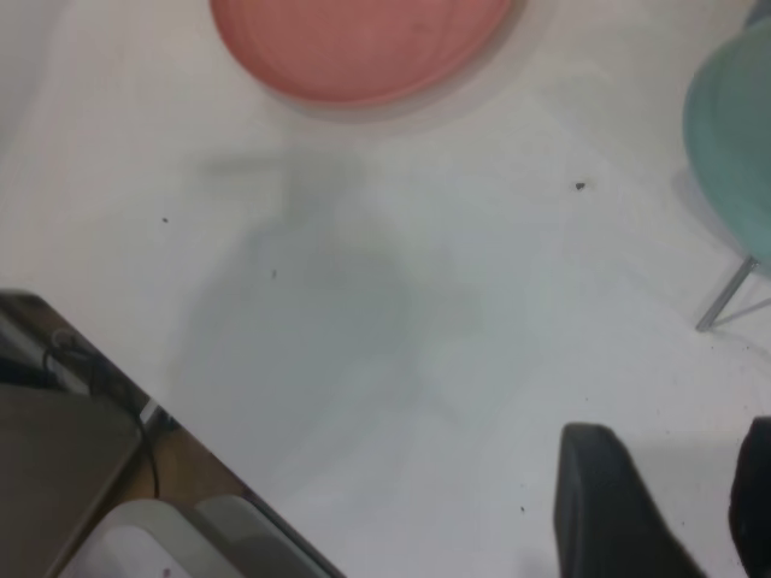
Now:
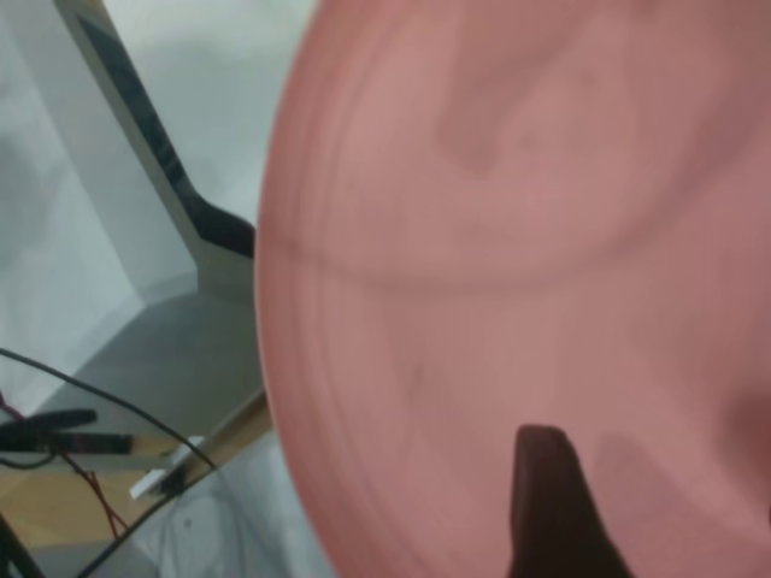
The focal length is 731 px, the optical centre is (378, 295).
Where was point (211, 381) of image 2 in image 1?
[25, 527]
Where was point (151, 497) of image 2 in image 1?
out of view
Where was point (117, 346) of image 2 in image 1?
out of view
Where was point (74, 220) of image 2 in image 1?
out of view
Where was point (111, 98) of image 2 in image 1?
out of view
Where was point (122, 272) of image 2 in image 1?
out of view
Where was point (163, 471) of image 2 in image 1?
out of view
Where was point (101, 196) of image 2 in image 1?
out of view
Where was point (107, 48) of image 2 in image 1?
out of view
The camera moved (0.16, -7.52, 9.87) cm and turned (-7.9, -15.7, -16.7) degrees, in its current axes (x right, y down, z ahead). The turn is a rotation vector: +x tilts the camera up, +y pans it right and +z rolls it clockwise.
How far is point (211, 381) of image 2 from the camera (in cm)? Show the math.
In image 1: (25, 527)
Lens distortion: small
With the camera's turn undone = (25, 527) rotated by (7.9, 15.7, 16.7) degrees = (220, 335)
Shift in y = 335 - 381 = -46 px
Pixels from centre = 335 - 295 = 40 px
Depth = (focal length * move down - pixels from centre * move ahead) / shift = (731 * (-7.52) - 40 * 9.87) / (-46) = (-5497.12 - 394.8) / (-46) = -5891.92 / (-46) = 128.1 cm
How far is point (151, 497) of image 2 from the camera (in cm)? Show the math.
In image 1: out of view, so can't triangulate
Depth by eye ~ 151.2 cm
